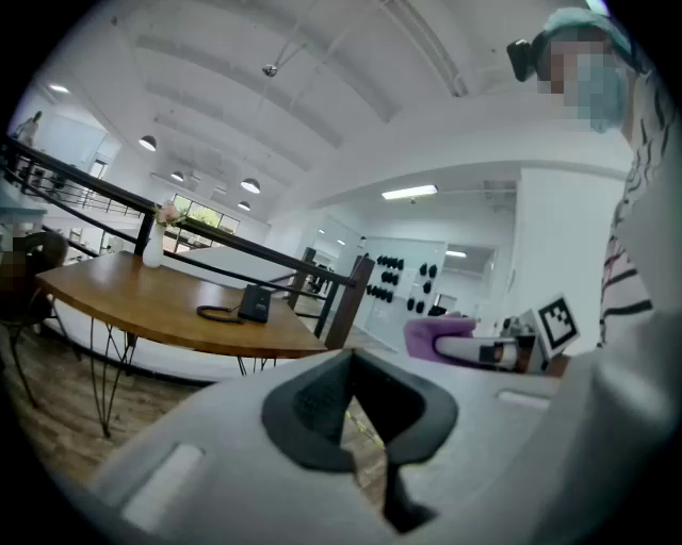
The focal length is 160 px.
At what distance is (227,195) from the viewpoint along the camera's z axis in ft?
16.23

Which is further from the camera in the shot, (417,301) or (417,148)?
(417,301)

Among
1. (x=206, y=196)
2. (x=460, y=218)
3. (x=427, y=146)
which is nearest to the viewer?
(x=427, y=146)

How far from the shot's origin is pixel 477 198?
311.2 centimetres

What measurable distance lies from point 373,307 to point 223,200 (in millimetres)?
6726

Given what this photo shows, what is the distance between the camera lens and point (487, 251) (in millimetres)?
3150

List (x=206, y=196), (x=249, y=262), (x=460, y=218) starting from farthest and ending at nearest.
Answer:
(x=206, y=196)
(x=460, y=218)
(x=249, y=262)

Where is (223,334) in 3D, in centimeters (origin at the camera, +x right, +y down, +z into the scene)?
(-52.3, 26.6, 56.6)

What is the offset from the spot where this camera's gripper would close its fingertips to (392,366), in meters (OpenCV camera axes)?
(0.018, -0.002, -0.031)

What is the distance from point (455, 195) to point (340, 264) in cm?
405.7

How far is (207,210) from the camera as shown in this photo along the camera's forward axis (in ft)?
15.41

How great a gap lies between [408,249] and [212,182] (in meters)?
7.19

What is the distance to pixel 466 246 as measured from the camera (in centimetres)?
340.1

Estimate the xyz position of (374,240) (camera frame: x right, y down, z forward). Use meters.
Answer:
(0.990, -1.127, 5.407)

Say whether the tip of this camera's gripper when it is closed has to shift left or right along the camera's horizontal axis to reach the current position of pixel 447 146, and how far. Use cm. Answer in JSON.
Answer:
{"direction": "right", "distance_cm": 112.9}

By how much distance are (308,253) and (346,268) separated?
103.54 inches

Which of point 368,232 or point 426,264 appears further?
point 368,232

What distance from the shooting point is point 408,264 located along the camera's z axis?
439.9 cm

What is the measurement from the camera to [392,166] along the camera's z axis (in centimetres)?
185.4

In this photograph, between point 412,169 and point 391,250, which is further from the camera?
point 391,250

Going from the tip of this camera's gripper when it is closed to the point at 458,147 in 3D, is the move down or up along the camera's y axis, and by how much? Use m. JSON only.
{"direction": "up", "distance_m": 1.401}

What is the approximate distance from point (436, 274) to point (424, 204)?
6.480 feet

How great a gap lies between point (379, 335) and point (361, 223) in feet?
13.06

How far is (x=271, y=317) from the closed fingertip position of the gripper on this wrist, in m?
1.00

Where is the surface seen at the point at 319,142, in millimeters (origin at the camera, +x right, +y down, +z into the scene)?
(-748, -3695, 3774)

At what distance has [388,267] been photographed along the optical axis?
4.86m

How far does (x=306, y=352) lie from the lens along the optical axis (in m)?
0.77
